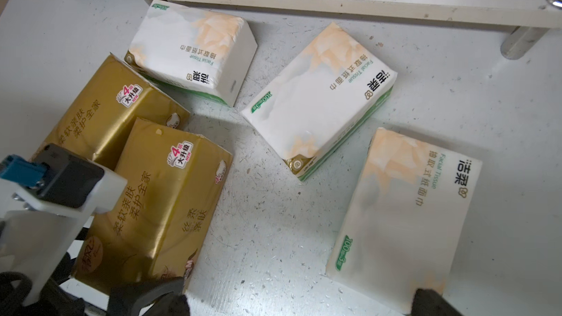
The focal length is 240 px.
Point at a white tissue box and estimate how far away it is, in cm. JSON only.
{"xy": [193, 48], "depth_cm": 27.4}
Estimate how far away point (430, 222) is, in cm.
19.3
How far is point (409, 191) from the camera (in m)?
0.20
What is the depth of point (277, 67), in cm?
31.5
